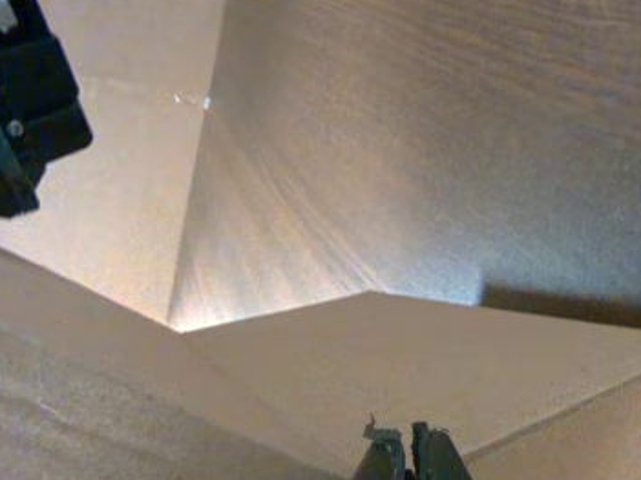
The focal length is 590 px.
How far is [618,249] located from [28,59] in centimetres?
25.1

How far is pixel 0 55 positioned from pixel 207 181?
2.058 feet

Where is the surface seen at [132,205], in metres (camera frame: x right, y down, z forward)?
(-0.288, -0.054, 0.984)

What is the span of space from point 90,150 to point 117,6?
0.212 metres

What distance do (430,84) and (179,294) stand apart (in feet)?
2.394

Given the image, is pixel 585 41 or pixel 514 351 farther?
pixel 585 41

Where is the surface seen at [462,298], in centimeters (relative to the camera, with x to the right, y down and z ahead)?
(7.5, 3.0, 30.2)

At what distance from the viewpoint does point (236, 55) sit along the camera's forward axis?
0.808 meters

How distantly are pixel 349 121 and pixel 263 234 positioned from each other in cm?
20.9

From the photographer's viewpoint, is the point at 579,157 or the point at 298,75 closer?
the point at 579,157

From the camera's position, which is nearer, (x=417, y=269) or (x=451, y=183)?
(x=451, y=183)

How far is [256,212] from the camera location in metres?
0.655

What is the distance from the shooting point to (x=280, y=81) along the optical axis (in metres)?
0.622

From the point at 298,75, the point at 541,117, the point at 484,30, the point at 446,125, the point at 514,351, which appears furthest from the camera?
the point at 298,75

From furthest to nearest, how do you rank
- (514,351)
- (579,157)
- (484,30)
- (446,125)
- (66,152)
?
(446,125)
(484,30)
(66,152)
(579,157)
(514,351)

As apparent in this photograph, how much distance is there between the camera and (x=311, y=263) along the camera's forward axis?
1.636ft

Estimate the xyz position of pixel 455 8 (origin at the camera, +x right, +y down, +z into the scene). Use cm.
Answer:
(7.8, -13.3, 33.2)

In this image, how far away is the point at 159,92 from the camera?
930 mm

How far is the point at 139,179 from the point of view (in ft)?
3.187

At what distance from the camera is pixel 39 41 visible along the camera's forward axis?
26.7cm

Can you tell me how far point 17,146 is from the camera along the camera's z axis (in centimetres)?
26.3

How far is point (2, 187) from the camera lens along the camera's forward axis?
0.681ft

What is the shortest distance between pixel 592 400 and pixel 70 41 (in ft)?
2.996
